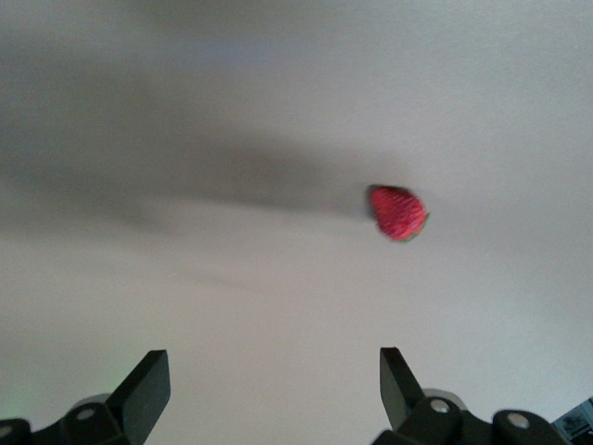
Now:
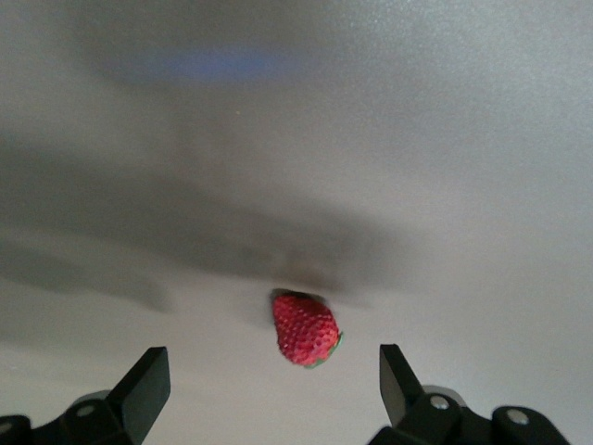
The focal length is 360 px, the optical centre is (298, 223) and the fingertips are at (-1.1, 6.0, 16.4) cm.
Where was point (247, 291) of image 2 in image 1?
[348, 190]
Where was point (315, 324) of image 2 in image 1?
[408, 205]
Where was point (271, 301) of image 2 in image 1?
[368, 195]
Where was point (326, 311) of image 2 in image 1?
[414, 195]
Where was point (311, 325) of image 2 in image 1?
[405, 206]
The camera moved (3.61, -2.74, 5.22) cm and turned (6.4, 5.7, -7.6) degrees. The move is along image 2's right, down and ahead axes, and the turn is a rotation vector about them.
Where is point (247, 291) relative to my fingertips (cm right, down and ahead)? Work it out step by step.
Same point in image 1: (348, 190)
Lens distortion: small
Without the rotation = (348, 190) rotated by (-6.4, -5.7, 7.6) degrees = (313, 235)
Parallax in x = 313 - 247 = 66 px
Pixels from centre = 313 - 298 = 15 px
Depth = (focal length · move right - pixels from centre · move ahead) / parallax = (360 · 3.61 - 15 · 5.22) / 66 = (1299.6 - 78.3) / 66 = 1221.3 / 66 = 18.5 cm
Right of the camera = (x - centre x) · depth / focal length = (247 - 298) · 18.5 / 360 = -2.6 cm
Down from the camera = (y - centre y) · depth / focal length = (291 - 223) · 18.5 / 360 = 3.5 cm
Offset = (right, down, depth) - fingertips = (-2.6, 3.5, 18.5) - (-1.1, 6.0, 16.4) = (-1.5, -2.5, 2.1) cm
Between the fingers? no
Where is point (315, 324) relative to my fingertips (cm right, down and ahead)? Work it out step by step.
Same point in image 1: (408, 205)
Lens distortion: small
Without the rotation = (408, 205) rotated by (-6.4, -5.7, 7.6) degrees = (369, 257)
Parallax in y = 257 - 324 = -67 px
Pixels from centre = 257 - 223 = 34 px
Depth = (focal length · move down - pixels from centre · move ahead) / parallax = (360 · (-2.74) - 34 · 5.22) / (-67) = (-986.4 - 177.48) / (-67) = -1163.88 / (-67) = 17.4 cm
Right of the camera = (x - centre x) · depth / focal length = (315 - 298) · 17.4 / 360 = 0.8 cm
Down from the camera = (y - centre y) · depth / focal length = (324 - 223) · 17.4 / 360 = 4.9 cm
Offset = (right, down, depth) - fingertips = (0.8, 4.9, 17.4) - (-1.1, 6.0, 16.4) = (1.9, -1.1, 1.0) cm
Between the fingers? maybe
